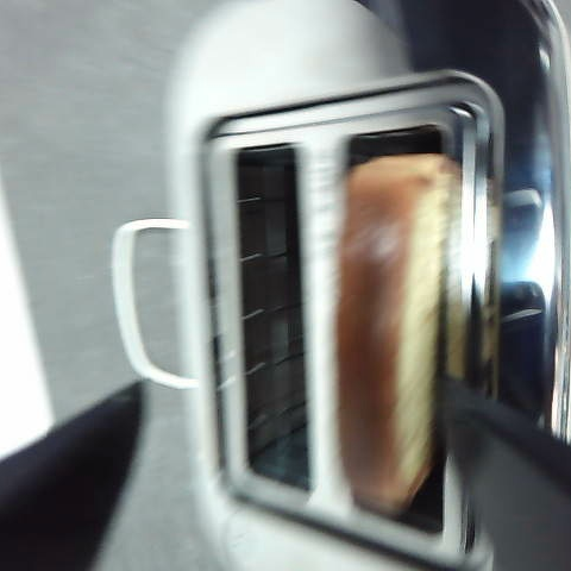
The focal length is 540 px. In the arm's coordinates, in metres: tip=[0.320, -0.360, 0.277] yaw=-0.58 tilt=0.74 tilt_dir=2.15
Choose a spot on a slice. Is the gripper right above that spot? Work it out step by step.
Slice: pixel (391, 334)
Spot straight below the gripper: (367, 388)
Error right in the picture ≈ 0.007 m
Error up in the picture ≈ 0.015 m
Picture right, in the arm's axes = (cos(yaw), sin(yaw)) = (cos(-0.58), sin(-0.58)) = (0.836, -0.548)
Picture up, in the arm's axes = (-sin(yaw), cos(yaw)) = (0.548, 0.836)
Move = error right × picture right + error up × picture up = 0.007 × (0.836, -0.548) + 0.015 × (0.548, 0.836) = (0.014, 0.009) m
New position = tip + move = (0.320, -0.360) + (0.014, 0.009) = (0.334, -0.351) m
Distance to move = √(0.014² + 0.009²) = 0.017 m
Lined up (within 0.02 m)? 0.017 < 0.02, so yes
